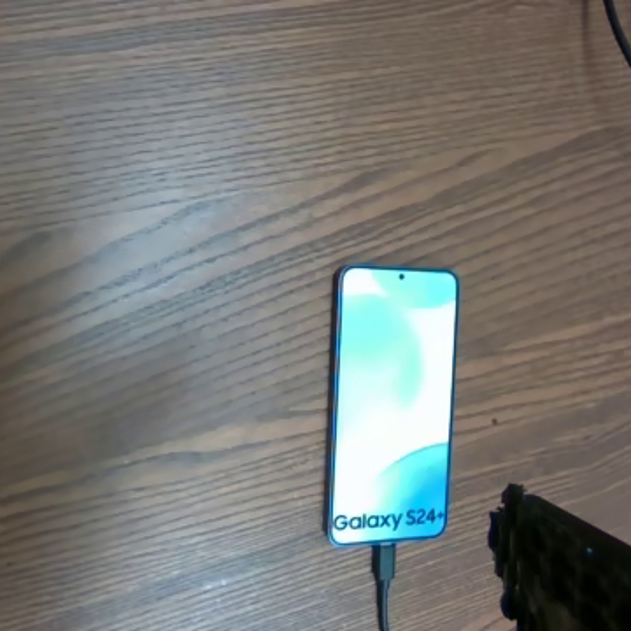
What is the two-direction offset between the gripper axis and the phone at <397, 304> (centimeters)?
9.3 cm right, then 6.3 cm down.
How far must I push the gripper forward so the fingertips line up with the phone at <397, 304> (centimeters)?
22.1 cm.
